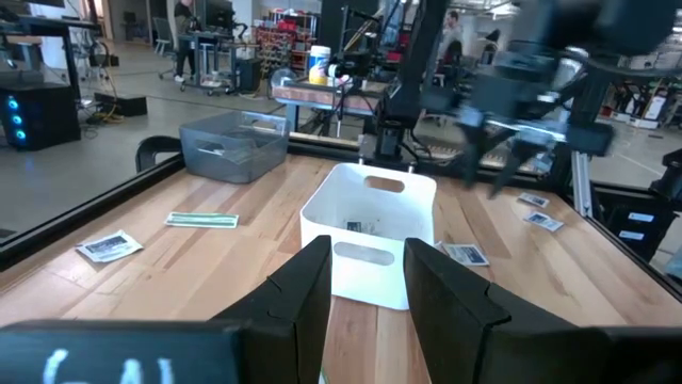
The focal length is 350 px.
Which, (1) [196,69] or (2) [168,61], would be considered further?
(2) [168,61]

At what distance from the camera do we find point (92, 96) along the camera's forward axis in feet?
11.653

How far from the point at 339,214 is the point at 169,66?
5.183 meters

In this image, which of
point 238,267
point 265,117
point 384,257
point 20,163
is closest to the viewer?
point 384,257

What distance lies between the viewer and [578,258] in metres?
0.482

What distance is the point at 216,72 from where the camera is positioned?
4.438 m

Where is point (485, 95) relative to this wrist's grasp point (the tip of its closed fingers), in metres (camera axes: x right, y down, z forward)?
(0.121, -0.112, 0.207)

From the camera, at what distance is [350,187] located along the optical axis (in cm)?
49.6

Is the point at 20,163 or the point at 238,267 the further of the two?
the point at 20,163

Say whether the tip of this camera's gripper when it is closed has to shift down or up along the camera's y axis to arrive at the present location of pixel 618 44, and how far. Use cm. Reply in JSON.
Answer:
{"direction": "up", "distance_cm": 13.8}

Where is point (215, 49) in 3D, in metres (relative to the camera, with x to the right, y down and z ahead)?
(-1.624, -1.866, 4.376)

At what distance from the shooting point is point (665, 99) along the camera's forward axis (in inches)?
147.03

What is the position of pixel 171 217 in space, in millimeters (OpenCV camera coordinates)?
(-232, 28, 464)

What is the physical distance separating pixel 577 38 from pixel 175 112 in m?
4.393

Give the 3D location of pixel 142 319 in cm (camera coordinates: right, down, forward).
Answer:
(-17.6, 10.8, 29.9)

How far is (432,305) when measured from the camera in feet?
0.273

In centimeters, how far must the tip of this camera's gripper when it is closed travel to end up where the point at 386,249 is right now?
20.7

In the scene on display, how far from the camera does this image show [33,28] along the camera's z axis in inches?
132.23

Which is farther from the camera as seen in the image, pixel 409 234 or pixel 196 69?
pixel 196 69

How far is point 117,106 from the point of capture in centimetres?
361.3

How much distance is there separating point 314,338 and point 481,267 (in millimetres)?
406

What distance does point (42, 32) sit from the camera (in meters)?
3.411

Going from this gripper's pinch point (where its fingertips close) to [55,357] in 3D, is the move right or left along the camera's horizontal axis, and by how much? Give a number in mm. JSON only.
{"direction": "left", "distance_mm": 39}

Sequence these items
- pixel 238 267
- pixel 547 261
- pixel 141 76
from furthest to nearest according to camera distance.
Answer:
pixel 141 76
pixel 547 261
pixel 238 267

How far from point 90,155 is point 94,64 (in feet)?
5.904

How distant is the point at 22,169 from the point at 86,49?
83.73 inches

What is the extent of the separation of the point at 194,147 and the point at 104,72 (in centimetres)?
476.3
